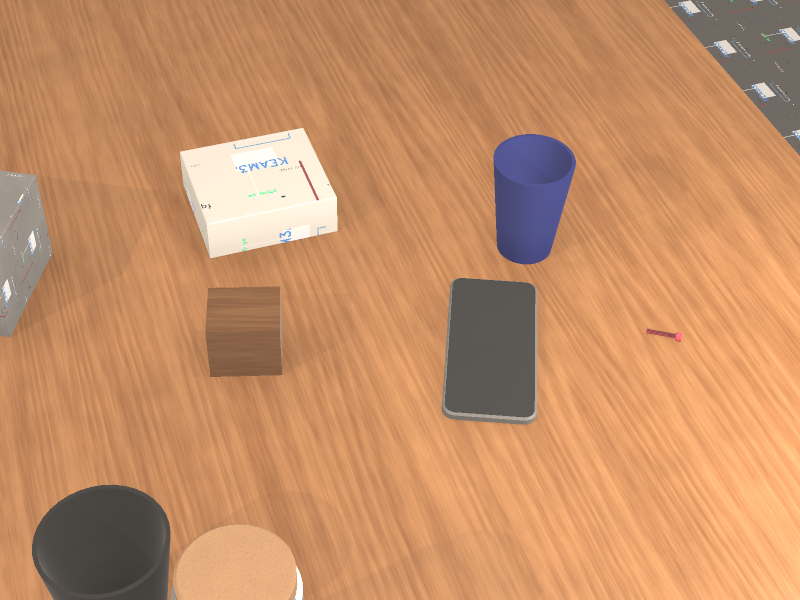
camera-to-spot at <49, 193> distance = 121.4 centimeters
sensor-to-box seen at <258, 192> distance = 116.1 centimeters
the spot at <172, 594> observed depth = 78.2 centimeters
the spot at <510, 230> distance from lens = 113.8 centimeters
